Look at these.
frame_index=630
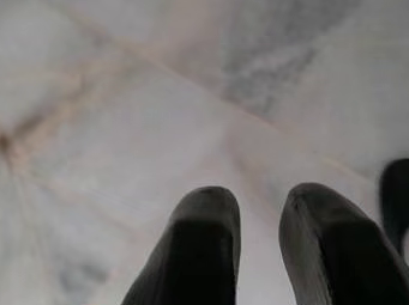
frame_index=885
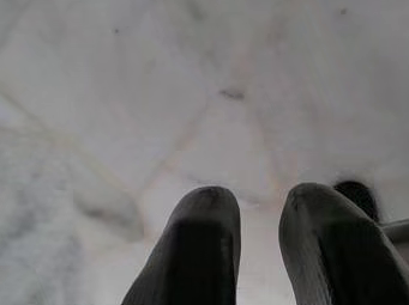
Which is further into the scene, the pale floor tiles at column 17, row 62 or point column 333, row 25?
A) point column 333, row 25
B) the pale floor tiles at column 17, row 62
B) the pale floor tiles at column 17, row 62
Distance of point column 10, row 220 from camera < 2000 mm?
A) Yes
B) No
A) Yes
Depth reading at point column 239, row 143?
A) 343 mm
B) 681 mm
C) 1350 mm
B) 681 mm
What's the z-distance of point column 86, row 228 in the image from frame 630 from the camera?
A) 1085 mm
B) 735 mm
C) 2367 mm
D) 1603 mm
B) 735 mm
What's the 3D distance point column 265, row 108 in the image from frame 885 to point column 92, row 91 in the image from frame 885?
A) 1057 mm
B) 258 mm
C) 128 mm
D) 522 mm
B) 258 mm
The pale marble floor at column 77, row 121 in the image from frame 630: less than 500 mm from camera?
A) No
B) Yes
A) No
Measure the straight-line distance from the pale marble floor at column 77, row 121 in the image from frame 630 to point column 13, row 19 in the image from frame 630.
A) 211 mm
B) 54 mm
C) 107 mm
A) 211 mm
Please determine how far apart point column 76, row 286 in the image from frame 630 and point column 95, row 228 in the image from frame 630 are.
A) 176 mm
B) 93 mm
B) 93 mm
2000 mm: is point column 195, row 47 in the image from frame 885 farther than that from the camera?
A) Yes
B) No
B) No
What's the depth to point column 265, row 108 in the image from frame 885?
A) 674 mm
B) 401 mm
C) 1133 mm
A) 674 mm
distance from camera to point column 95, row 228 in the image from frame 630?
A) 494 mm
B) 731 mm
B) 731 mm
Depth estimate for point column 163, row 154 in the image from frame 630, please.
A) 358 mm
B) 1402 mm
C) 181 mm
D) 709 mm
D) 709 mm
